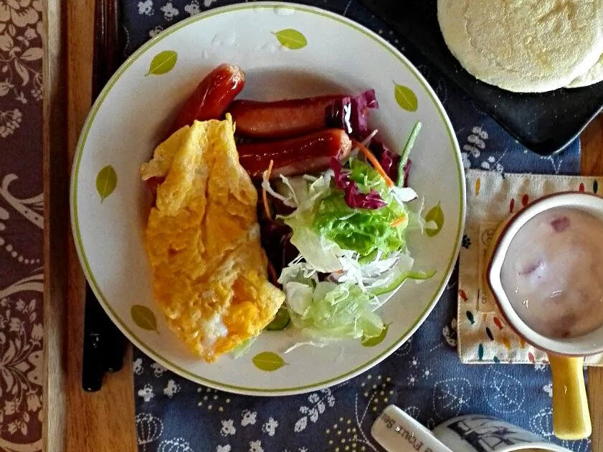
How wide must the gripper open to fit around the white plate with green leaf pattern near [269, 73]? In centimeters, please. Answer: 18.3
